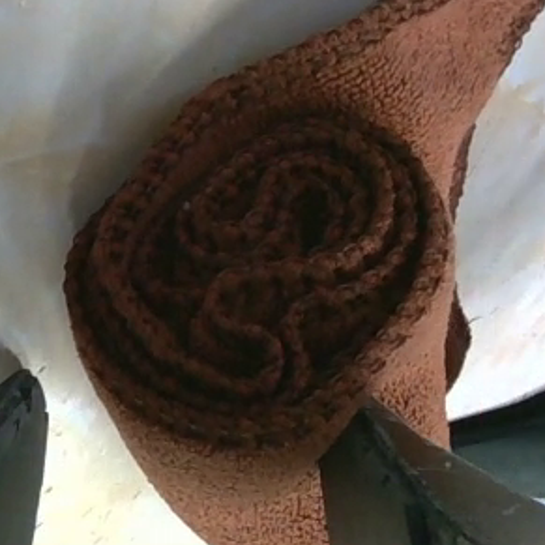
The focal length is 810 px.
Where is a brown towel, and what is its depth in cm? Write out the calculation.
Location: (261, 302)
Opposite edges: (93, 217), (455, 306)
Size in the image = √((455 - 93)² + (306 - 217)²) = 373 px
Real size ≈ 5.9 cm
Distance from the camera = focal length · real size / size in the image = 810 · 5.9 / 373 = 12.8 cm
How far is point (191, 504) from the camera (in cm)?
14.2
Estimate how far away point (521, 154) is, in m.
0.242
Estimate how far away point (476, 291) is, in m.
0.289
